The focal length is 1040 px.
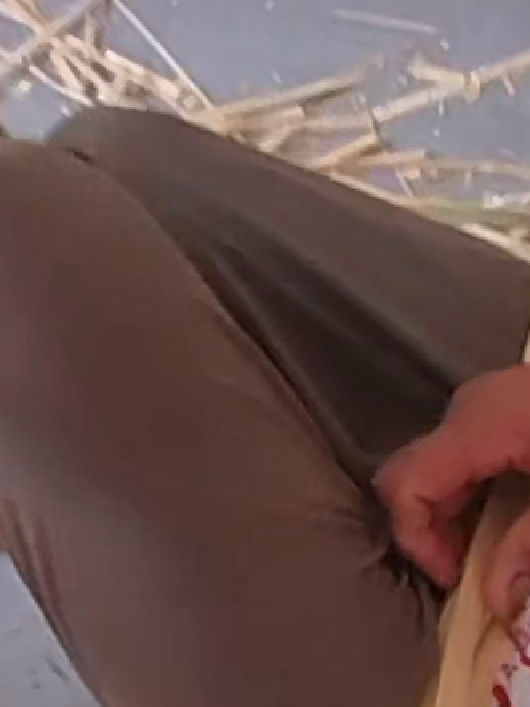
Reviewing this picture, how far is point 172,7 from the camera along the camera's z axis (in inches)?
43.34

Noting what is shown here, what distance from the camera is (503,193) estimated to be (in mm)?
972

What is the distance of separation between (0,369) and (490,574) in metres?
0.188

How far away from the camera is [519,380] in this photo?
15.42 inches

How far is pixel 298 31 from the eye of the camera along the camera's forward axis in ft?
3.560

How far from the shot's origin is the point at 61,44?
1106mm

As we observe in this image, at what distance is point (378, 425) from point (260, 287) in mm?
79

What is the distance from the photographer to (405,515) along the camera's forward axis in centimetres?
37.2

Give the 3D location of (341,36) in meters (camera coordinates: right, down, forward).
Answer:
(0.080, -0.324, 1.079)

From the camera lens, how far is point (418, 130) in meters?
1.015

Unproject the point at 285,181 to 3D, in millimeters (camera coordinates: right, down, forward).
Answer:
(10, -79, 488)

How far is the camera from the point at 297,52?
1088 mm

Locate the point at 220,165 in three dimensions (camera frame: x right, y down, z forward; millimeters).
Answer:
(-20, -86, 487)

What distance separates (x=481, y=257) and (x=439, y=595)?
6.60 inches

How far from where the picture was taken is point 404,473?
0.374m
